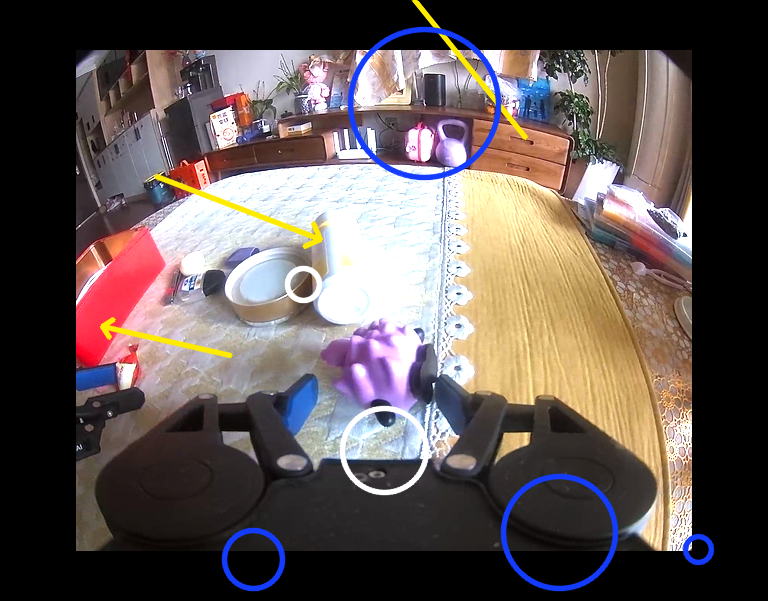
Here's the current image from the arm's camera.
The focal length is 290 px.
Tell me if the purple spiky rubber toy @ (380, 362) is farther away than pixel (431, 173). No.
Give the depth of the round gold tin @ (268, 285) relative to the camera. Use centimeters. Estimated at 22.0 cm.
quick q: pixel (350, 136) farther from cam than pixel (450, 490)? Yes.
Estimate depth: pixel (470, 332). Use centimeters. 19.8 cm.
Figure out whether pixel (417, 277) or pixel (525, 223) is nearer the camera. Looks like pixel (417, 277).
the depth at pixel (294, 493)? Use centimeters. Around 4.6 cm.
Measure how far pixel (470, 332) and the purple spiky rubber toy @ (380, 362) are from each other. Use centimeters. Roughly 9.8 cm in a straight line.
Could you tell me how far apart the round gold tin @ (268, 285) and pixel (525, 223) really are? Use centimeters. Around 29.5 cm.
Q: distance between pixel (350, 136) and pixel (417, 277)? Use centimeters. It's about 169.2 cm.
